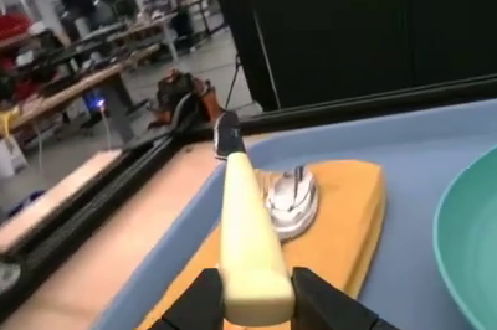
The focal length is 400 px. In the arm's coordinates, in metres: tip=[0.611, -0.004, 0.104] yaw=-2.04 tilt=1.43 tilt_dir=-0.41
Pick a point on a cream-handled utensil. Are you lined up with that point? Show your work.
Cream-handled utensil: at (249, 243)
Going straight down, the gripper lands at: (252, 285)
Gap right in the picture: about 0.001 m
Gap up in the picture: about 0.011 m
Picture right, in the arm's axes = (cos(yaw), sin(yaw)) = (cos(-2.04), sin(-2.04)) = (-0.452, -0.892)
Picture up, in the arm's axes = (-sin(yaw), cos(yaw)) = (0.892, -0.452)
Move = gap right * picture right + gap up * picture up = 0.001 * (-0.452, -0.892) + 0.011 * (0.892, -0.452) = (0.009, -0.006) m
Target = tip + move = (0.611, -0.004) + (0.009, -0.006) = (0.620, -0.010) m
Distance to move = sqrt(0.009^2 + (-0.006)^2) = 0.011 m
Lined up (within 0.02 m)? 0.011 < 0.02, so yes
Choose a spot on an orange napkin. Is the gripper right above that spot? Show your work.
Orange napkin: at (343, 207)
Going straight down, the gripper lands at: (252, 285)
Gap right in the picture: about 0.050 m
Gap up in the picture: about 0.153 m
Picture right, in the arm's axes = (cos(yaw), sin(yaw)) = (cos(-2.04), sin(-2.04)) = (-0.452, -0.892)
Picture up, in the arm's axes = (-sin(yaw), cos(yaw)) = (0.892, -0.452)
Move = gap right * picture right + gap up * picture up = 0.050 * (-0.452, -0.892) + 0.153 * (0.892, -0.452) = (0.114, -0.114) m
Target = tip + move = (0.611, -0.004) + (0.114, -0.114) = (0.725, -0.118) m
Distance to move = sqrt(0.114^2 + (-0.114)^2) = 0.161 m
Lined up (within 0.02 m)? 0.161 >= 0.02, so no
